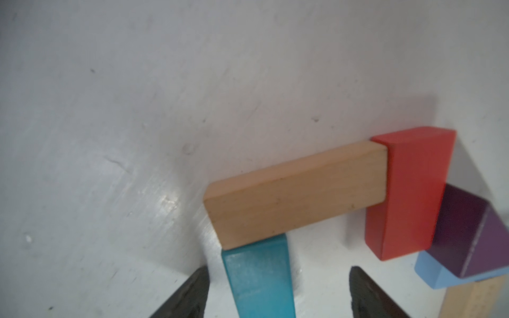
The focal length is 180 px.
Input: Distance between end-effector fingertips and the light blue rectangular block seen at (437, 276)? Reply in plain English.
Output: Distance from the claw tips to the light blue rectangular block seen at (437, 276) is estimated at 4.3 inches.
Input: Operator question: is the red rectangular block seen at (400, 220) on the right of the gripper?
Output: Yes
Input: how much up/down does the arm need to go, in the gripper's frame, to face the red rectangular block seen at (400, 220) straight on
Reply in plain English.
Output: In the eye-in-hand camera, the up/down gap between the gripper's aim and the red rectangular block seen at (400, 220) is 1.1 inches up.
Input: Compute the displacement from the fingertips to the plain tan wooden block seen at (260, 203) in the end-effector frame. Reply in plain English.
Output: Getting the fingertips onto the plain tan wooden block seen at (260, 203) requires moving 0.1 inches to the left, 1.7 inches up and 0.1 inches back.
Input: Give me the in-plane correction for aiming the gripper at the teal block seen at (257, 263). Reply in plain English.
Output: To line the gripper up with the teal block seen at (257, 263), it should move 0.1 inches to the left and 0.5 inches up.
